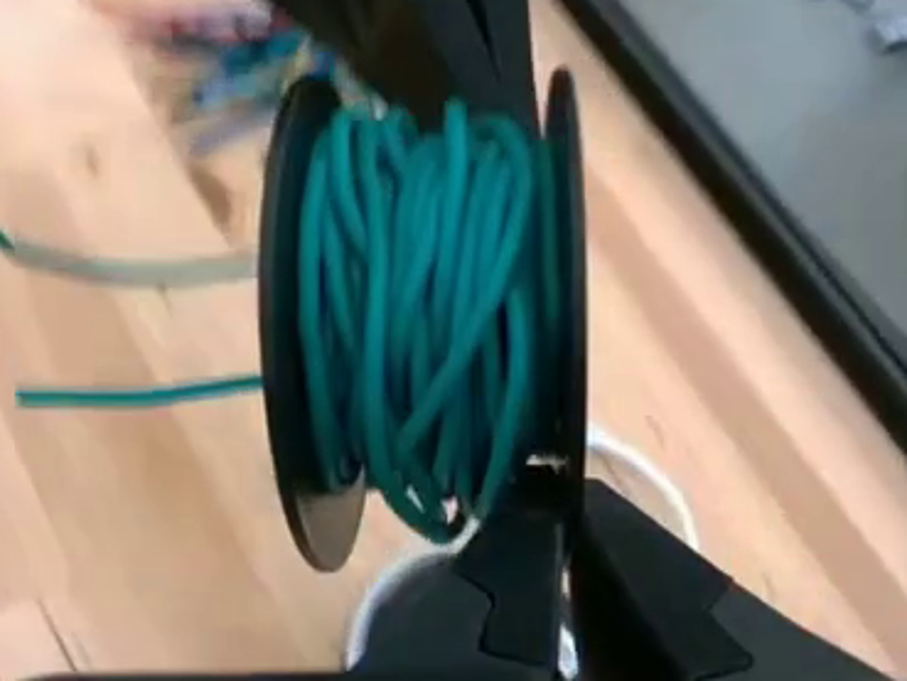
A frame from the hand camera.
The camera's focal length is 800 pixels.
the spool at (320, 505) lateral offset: 3 cm to the left
